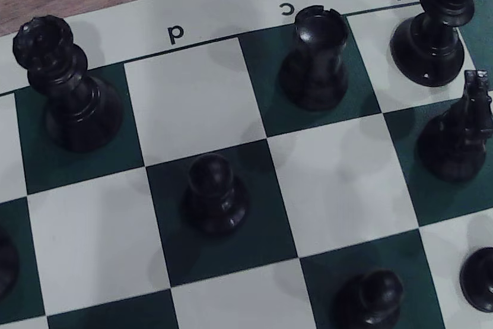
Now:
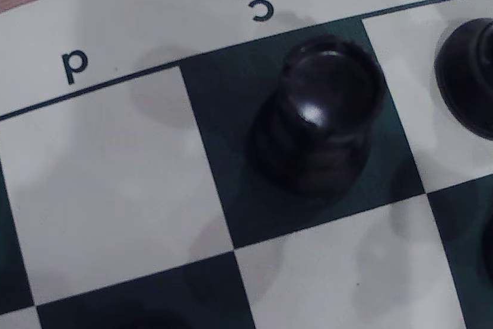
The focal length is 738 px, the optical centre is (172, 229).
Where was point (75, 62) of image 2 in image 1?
[175, 32]
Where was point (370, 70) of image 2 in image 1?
[342, 26]
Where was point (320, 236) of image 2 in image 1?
[317, 133]
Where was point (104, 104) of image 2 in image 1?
[192, 56]
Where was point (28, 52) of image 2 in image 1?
[147, 25]
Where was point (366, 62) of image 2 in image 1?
[340, 22]
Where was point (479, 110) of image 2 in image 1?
[416, 68]
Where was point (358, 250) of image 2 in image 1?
[340, 142]
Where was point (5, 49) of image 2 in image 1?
[132, 23]
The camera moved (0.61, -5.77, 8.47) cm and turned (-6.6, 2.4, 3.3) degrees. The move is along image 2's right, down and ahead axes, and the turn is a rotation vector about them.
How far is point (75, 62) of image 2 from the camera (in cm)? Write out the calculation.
Same point in image 1: (175, 32)
Lens distortion: too large to triangulate
Estimated depth ~ 14.0 cm
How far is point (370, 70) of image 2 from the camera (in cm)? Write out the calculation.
Same point in image 1: (342, 26)
Lens distortion: too large to triangulate
Estimated depth ~ 10.1 cm
